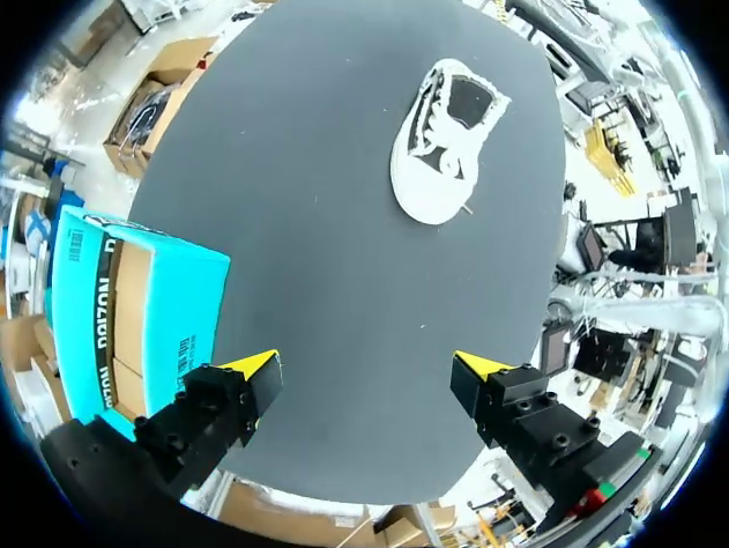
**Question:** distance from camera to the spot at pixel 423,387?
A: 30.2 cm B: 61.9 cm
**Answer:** A: 30.2 cm

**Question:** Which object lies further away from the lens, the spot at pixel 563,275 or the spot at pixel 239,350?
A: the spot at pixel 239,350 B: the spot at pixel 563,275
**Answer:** B: the spot at pixel 563,275

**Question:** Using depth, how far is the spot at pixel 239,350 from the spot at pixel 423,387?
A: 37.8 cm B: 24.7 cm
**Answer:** B: 24.7 cm

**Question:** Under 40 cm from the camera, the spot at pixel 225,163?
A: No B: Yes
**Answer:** B: Yes

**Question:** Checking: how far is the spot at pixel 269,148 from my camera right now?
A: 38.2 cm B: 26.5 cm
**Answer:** B: 26.5 cm

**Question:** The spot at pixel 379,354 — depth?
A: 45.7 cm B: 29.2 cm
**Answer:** B: 29.2 cm

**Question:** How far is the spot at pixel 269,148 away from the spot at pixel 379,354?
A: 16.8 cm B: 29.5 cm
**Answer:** B: 29.5 cm

